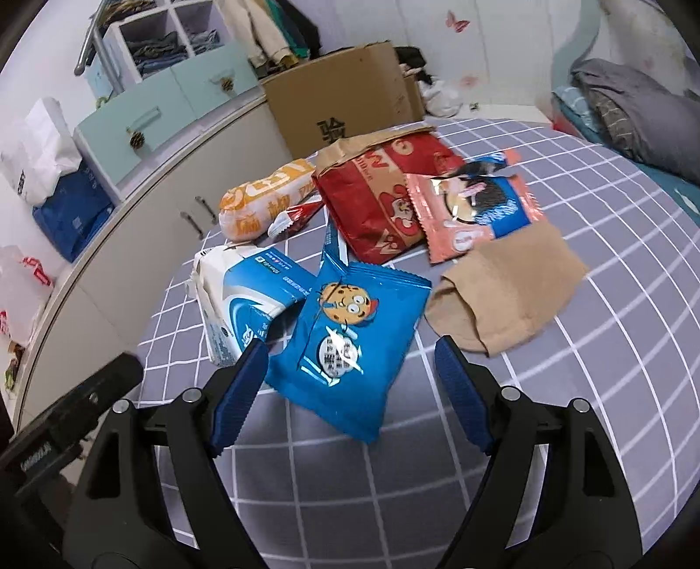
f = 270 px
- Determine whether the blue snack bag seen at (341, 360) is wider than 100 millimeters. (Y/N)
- N
